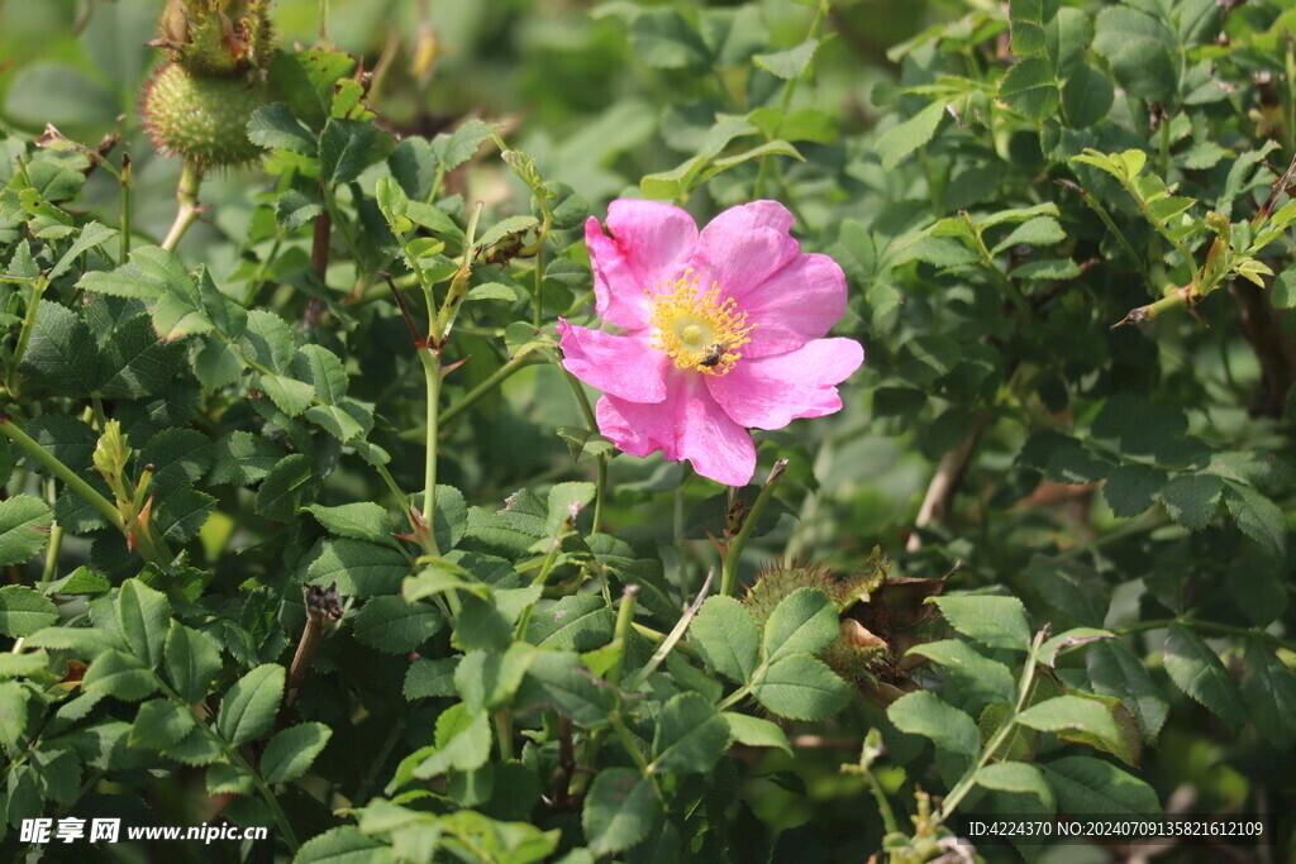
At full length, the serrated green leaf at (1097,789) measures close to 2.0 cm.
At full length, the pink petal at (787,383) measures close to 2.9 cm.
The breadth of the flower center is about 2.1 cm.
Relative to the camera, the flower stem at (432,435) sits at a depth of 33.8 cm.
